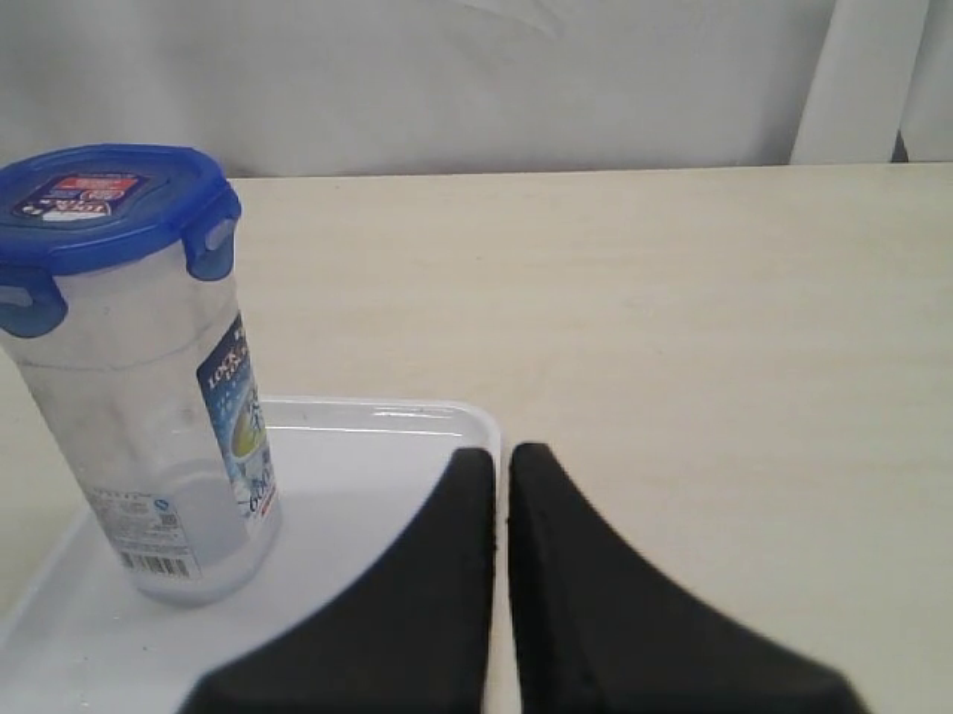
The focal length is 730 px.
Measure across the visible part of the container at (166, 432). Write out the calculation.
True size ~ 17.9 cm
Opposite edges: (103, 145), (162, 597)
Apparent size = sqrt((162 - 103)**2 + (597 - 145)**2) = 456 px
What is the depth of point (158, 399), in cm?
23.2
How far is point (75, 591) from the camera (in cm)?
32.0
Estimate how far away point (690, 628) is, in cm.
6.5
